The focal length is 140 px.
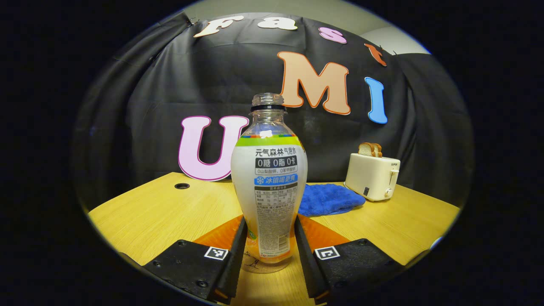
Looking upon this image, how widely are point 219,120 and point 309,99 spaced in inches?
15.21

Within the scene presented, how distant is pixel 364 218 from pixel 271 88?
23.61 inches

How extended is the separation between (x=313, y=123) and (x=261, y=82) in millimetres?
296

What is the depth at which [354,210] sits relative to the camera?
0.29m

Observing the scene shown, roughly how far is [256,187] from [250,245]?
0.308 ft

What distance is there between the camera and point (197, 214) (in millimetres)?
248

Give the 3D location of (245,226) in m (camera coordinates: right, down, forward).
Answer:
(-0.025, 0.078, 0.113)

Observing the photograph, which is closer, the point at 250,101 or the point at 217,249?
the point at 217,249

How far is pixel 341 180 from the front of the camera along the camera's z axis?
2.091 feet

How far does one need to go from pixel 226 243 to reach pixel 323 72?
72.8 cm

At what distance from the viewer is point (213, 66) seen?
1.428 feet

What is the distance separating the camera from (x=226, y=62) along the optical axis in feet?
1.44

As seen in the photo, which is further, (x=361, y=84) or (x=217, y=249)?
(x=361, y=84)

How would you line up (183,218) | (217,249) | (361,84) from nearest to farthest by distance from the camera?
(217,249) < (183,218) < (361,84)

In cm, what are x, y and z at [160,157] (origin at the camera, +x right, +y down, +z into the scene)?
(-50.1, 0.6, 46.6)

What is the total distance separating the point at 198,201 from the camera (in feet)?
1.01

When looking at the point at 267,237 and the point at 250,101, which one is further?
the point at 250,101

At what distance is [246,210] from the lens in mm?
96

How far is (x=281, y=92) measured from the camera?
49.8 cm

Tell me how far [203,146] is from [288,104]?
15.64 inches

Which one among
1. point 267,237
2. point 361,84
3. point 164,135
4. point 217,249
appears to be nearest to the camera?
point 217,249

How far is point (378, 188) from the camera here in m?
0.31

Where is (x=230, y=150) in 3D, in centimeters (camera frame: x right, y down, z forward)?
(-15.3, -2.2, 48.8)
